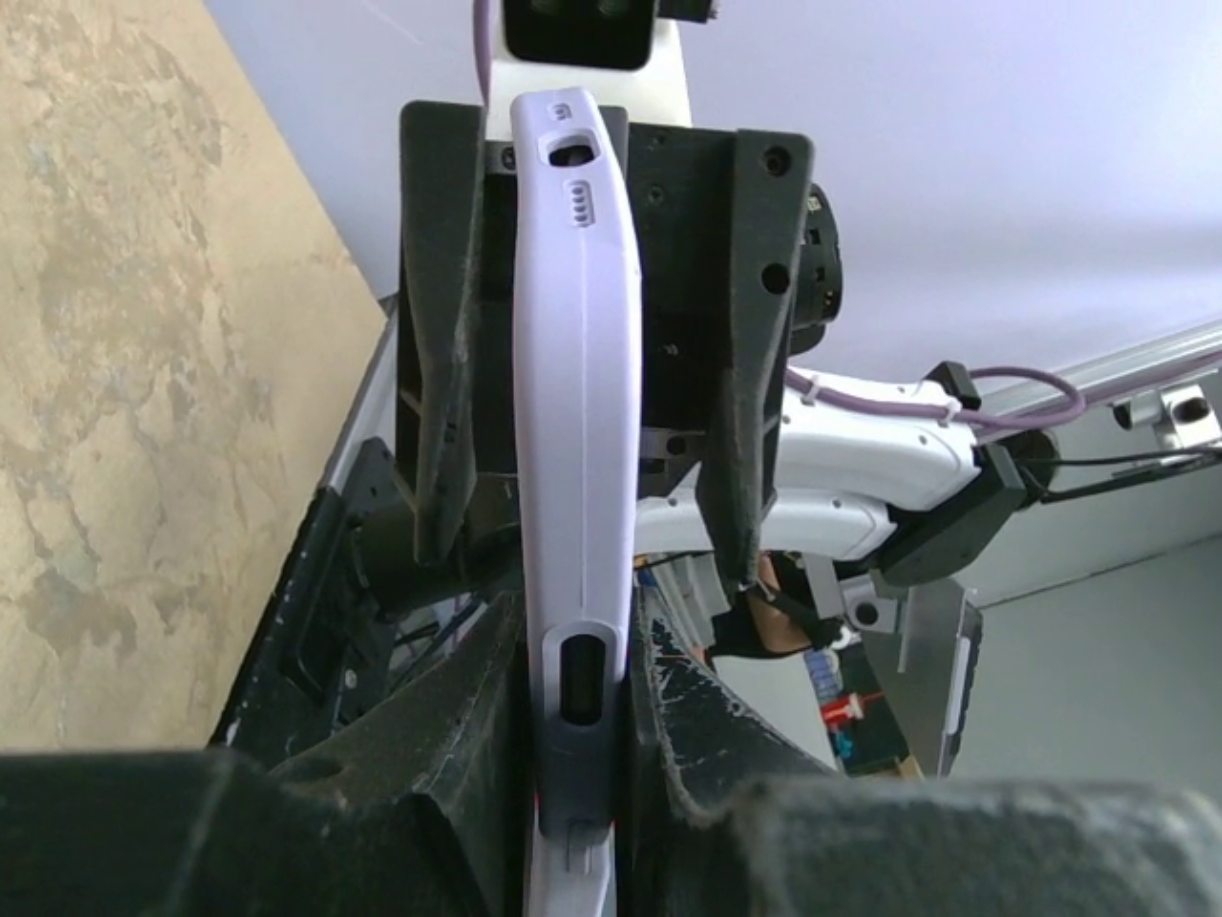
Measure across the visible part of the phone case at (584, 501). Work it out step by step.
True size ≈ 1.1 cm
Endpoints: (520, 501), (634, 501)
Size in pixels = 634 − 520 = 114 px
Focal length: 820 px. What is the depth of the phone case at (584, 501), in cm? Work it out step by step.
Depth = focal length × true size ÷ size in pixels = 820 × 1.1 ÷ 114 = 7.9 cm
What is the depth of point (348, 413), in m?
0.54
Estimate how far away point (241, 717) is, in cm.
35.2
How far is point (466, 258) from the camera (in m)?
0.20
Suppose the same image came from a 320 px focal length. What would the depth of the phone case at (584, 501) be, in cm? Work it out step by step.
Depth = focal length × true size ÷ size in pixels = 320 × 1.1 ÷ 114 = 3.1 cm
